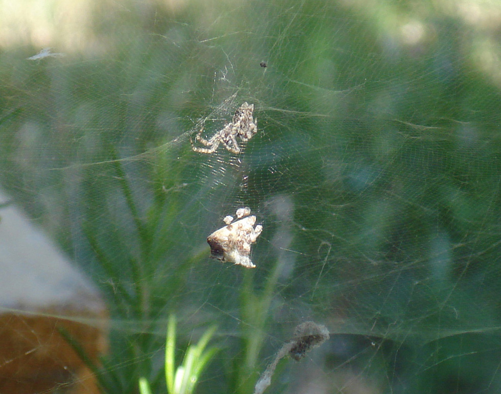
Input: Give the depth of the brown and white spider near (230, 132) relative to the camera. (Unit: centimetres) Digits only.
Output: 15.4
